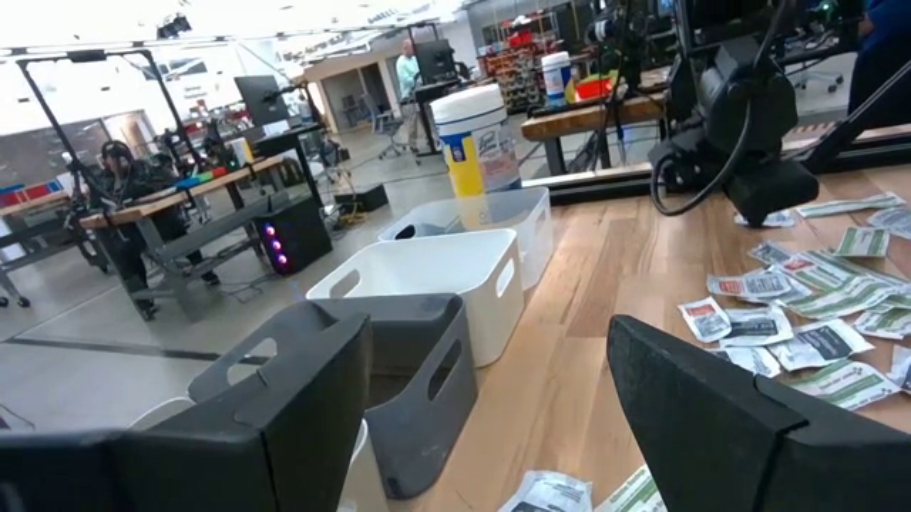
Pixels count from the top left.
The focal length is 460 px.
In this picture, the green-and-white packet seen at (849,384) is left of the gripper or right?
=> right
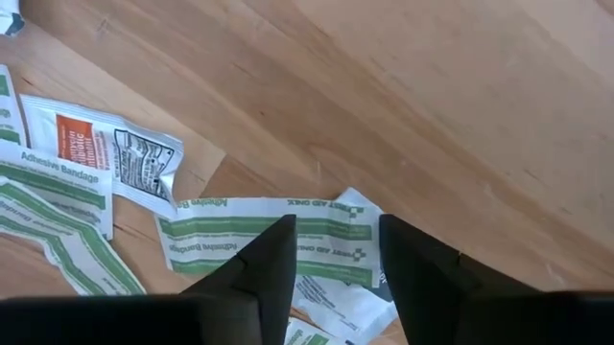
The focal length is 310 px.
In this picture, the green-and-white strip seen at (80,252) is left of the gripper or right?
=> left
